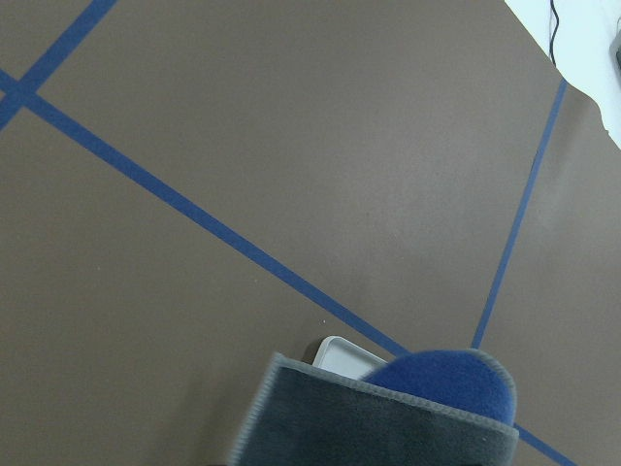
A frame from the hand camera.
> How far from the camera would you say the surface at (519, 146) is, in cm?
~48.4 cm.
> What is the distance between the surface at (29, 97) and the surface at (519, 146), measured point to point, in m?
~0.447 m.
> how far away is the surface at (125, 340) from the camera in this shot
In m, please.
~0.273 m.
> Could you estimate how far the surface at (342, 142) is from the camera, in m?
~0.367 m.
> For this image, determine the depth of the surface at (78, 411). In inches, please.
~10.1 in.
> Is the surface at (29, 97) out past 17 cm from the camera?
Yes.
